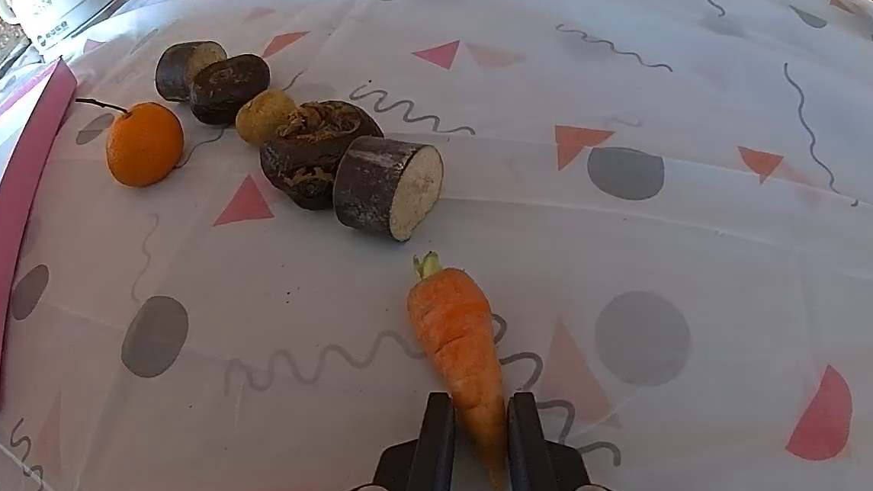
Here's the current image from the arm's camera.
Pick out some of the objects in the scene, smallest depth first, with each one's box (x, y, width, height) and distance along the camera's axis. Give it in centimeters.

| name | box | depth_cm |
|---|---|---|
| orange carrot | [407, 252, 100, 239] | 12.6 |
| dark brown wrinkled vegetable | [333, 136, 110, 106] | 13.6 |
| dark brown wrinkled vegetable | [260, 101, 122, 109] | 15.1 |
| small brown potato | [235, 89, 62, 59] | 17.1 |
| dark brown wrinkled vegetable | [189, 54, 81, 72] | 18.1 |
| dark brown wrinkled vegetable | [155, 40, 71, 62] | 18.5 |

